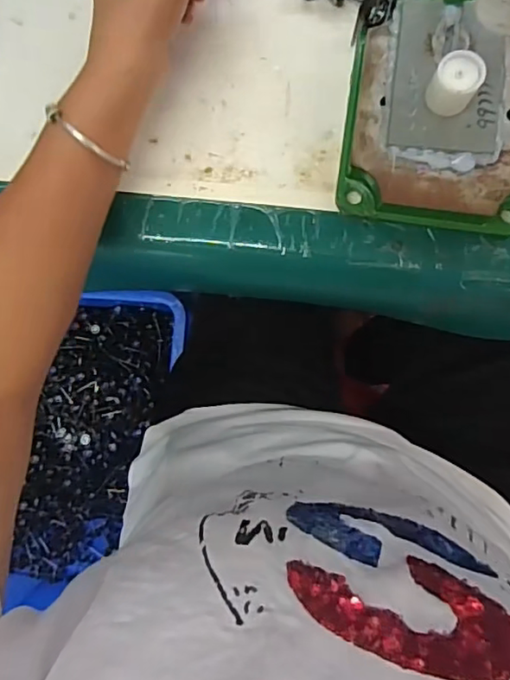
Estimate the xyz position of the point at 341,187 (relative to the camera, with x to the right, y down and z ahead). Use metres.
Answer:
(0.056, -0.102, 0.361)

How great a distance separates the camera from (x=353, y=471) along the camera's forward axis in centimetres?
41.6

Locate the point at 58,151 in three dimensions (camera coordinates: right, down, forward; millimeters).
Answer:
(-112, -108, 299)

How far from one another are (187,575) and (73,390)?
775 mm

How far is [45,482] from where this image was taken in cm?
111.6

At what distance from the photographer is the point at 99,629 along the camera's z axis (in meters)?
0.221

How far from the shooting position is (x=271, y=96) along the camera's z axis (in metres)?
0.369

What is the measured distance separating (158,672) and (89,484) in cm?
95.2

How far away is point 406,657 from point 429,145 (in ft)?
0.840

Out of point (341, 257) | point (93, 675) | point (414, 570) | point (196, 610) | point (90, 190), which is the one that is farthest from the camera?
point (341, 257)

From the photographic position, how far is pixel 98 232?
1.102 ft

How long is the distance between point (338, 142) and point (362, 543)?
9.49 inches

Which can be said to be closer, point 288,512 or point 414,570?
point 414,570

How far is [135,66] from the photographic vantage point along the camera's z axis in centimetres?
30.6

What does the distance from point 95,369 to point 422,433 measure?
1.980 feet

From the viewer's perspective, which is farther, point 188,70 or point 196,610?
point 188,70

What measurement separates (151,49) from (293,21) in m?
0.120

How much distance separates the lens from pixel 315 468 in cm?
41.4

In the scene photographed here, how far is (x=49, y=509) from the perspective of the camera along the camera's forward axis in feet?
3.756

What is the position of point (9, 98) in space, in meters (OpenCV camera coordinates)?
(-0.183, -0.181, 0.385)

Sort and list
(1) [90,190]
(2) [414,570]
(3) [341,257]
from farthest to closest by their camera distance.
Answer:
(3) [341,257]
(1) [90,190]
(2) [414,570]

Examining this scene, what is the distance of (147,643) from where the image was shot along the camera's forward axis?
0.719ft

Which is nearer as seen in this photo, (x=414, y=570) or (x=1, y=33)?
(x=414, y=570)
